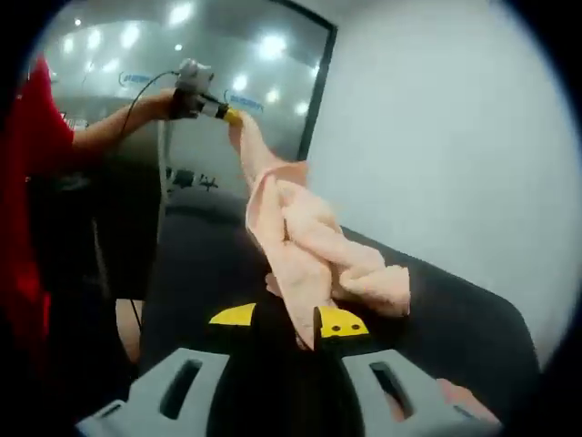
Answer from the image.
Which sits closer to the camera, pixel column 355, row 120 or pixel column 316, row 157, in this frame? Answer in a sentence.
Checking pixel column 355, row 120 against pixel column 316, row 157, the one with less depth is pixel column 355, row 120.

Pixel column 308, row 138 nearer to the lens than pixel column 185, row 170?
no

Pixel column 418, row 184 and pixel column 308, row 138: distance? Answer in a sentence.
A straight line from pixel column 418, row 184 to pixel column 308, row 138 would be 78.7 cm long.

Does pixel column 188, row 293 lie farther from the camera than pixel column 418, row 184?
no

If you stretched a string from pixel column 185, row 170 straight to pixel column 316, row 157, how long would it be? Answer in a sentence.
The segment joining pixel column 185, row 170 and pixel column 316, row 157 has a length of 75.5 cm.

Where along the depth axis is pixel column 386, row 188, counting from the camera? Answer in a sentence.
By my estimate, pixel column 386, row 188 is 68.6 cm from the camera.

